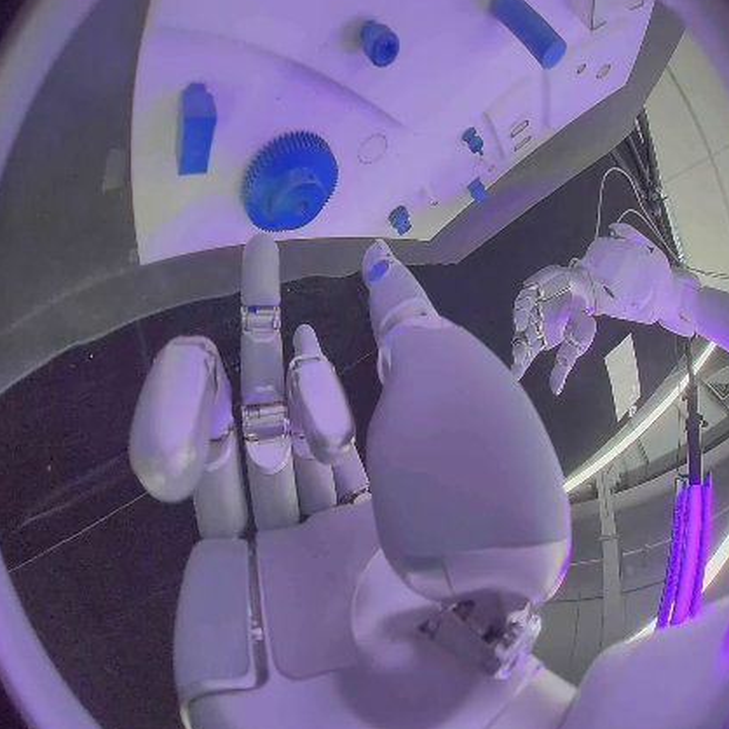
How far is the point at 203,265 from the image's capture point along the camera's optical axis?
150 mm

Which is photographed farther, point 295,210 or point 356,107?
point 295,210

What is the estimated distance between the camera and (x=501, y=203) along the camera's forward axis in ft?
1.25

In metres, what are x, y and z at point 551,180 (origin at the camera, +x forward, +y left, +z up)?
(0.379, -0.436, 0.349)

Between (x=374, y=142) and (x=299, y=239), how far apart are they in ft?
0.32

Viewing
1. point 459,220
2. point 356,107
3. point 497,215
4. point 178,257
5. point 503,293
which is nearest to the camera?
point 356,107

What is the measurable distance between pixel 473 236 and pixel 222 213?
572 millimetres

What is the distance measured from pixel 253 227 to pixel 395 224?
0.498 feet

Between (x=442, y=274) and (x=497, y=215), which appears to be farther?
(x=442, y=274)

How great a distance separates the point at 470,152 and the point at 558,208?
639mm

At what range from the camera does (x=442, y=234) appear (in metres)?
0.39

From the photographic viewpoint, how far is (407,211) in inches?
9.27

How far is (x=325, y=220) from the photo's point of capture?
0.19 m

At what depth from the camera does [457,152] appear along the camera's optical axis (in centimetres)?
18.5

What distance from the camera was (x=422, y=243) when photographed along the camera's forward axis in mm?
387

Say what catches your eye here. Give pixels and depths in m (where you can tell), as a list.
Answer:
- blue block (197, 128)
- blue gear (288, 182): 0.113 m

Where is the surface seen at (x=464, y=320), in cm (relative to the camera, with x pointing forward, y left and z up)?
(93.0, -42.1, 15.0)

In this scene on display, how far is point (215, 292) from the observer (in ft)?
0.62
